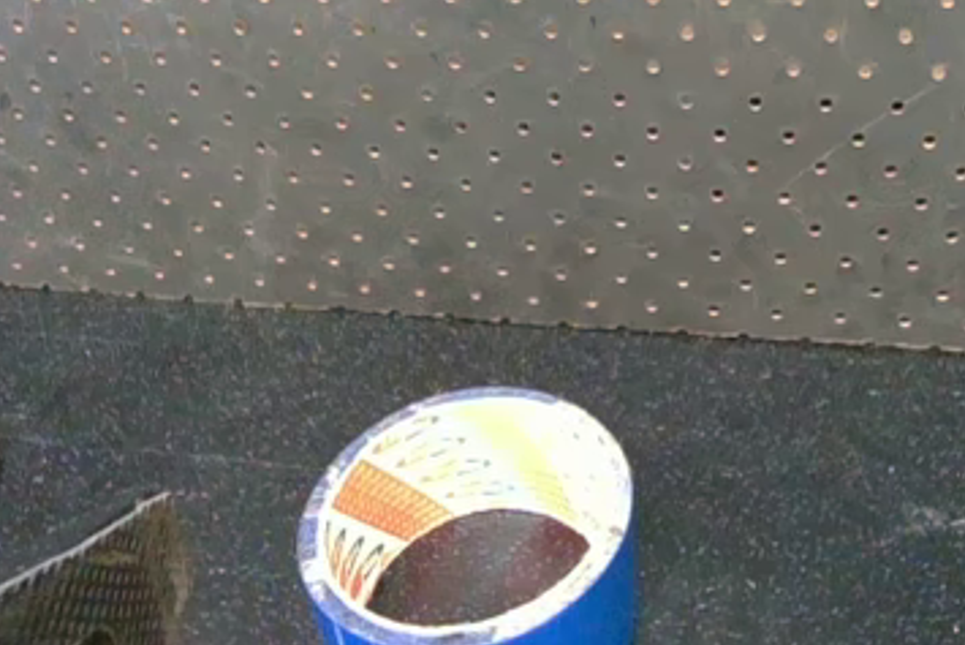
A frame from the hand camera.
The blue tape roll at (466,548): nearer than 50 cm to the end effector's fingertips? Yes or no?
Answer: yes
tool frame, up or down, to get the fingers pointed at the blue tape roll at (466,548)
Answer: down
